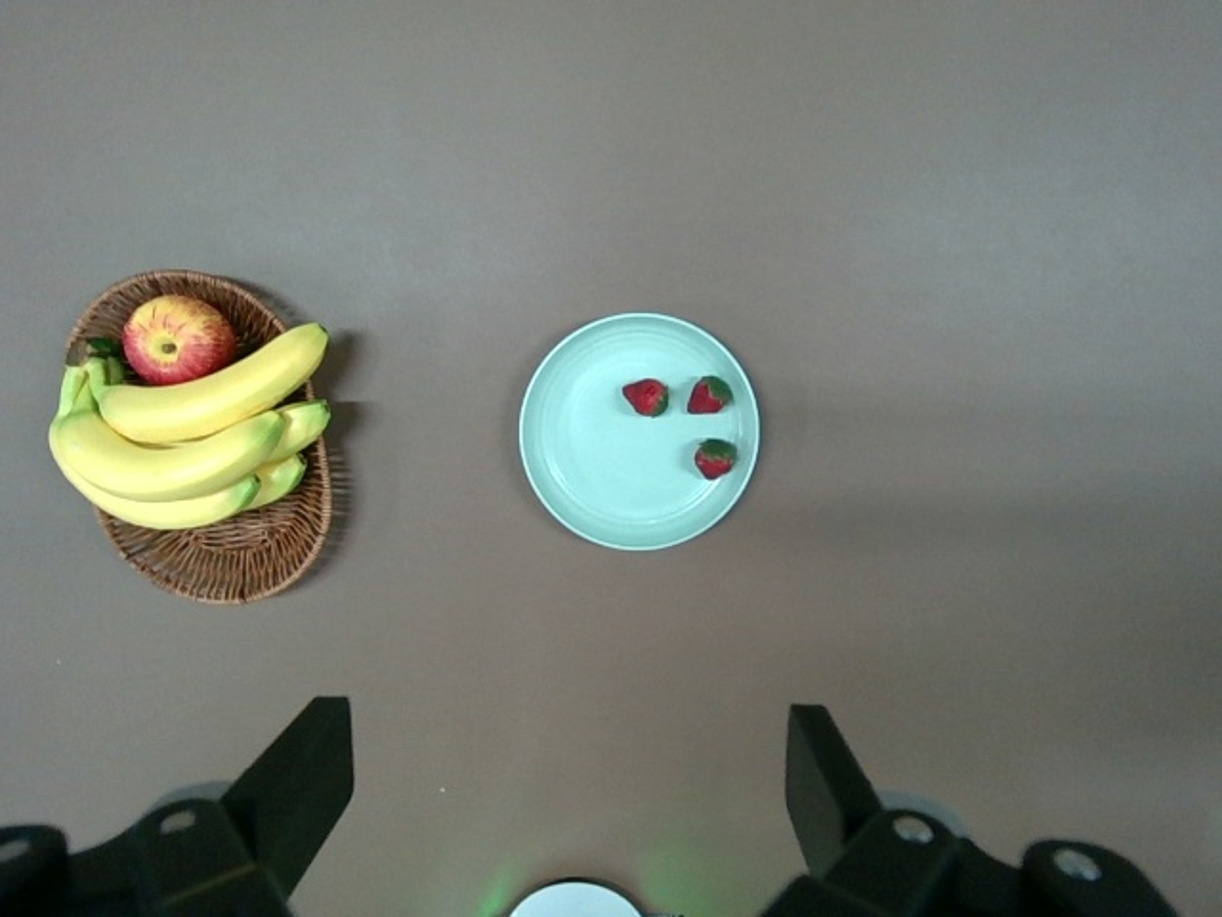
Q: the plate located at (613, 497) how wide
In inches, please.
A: Roughly 7.9 in.
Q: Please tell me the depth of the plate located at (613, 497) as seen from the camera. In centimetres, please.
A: Somewhere near 64.7 cm.
